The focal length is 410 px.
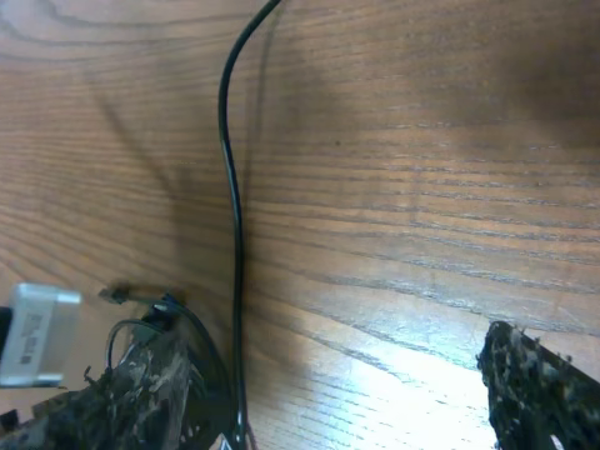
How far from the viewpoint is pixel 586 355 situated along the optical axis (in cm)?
14.9

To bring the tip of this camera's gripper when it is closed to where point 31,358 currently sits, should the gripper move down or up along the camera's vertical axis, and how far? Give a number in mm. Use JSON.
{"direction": "down", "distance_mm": 23}

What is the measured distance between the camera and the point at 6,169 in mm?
397

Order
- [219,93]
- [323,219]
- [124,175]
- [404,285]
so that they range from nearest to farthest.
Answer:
[404,285] → [323,219] → [219,93] → [124,175]

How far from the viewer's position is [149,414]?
85mm

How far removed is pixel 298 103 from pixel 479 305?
13.5 centimetres

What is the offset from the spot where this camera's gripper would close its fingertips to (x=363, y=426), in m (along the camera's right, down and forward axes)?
(0.026, 0.067, 0.108)

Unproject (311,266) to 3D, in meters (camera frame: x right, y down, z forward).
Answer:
(0.007, 0.022, 0.216)

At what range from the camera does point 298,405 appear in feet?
0.733

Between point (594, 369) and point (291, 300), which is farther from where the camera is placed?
point (291, 300)

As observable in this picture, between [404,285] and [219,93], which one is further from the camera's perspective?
[219,93]

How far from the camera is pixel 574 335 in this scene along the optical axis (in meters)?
0.151

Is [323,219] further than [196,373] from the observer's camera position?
No

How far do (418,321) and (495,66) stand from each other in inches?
4.58

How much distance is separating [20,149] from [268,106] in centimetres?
28.1

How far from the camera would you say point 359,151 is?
199 mm

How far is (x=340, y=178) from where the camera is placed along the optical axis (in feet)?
0.673

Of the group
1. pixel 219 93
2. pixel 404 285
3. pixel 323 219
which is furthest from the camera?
pixel 219 93

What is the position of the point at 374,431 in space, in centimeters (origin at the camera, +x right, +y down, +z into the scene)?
(3.7, 10.3, 19.9)

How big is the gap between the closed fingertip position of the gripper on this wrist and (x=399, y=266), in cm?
10.4

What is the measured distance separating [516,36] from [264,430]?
238 mm

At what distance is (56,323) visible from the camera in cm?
18.8

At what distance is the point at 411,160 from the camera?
0.606 ft

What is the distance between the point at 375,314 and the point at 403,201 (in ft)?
0.185

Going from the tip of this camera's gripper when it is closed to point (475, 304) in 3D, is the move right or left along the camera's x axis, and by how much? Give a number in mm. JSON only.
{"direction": "right", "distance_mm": 70}

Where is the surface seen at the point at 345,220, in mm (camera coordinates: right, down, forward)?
(23, -2, 204)

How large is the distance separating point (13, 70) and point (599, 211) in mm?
467
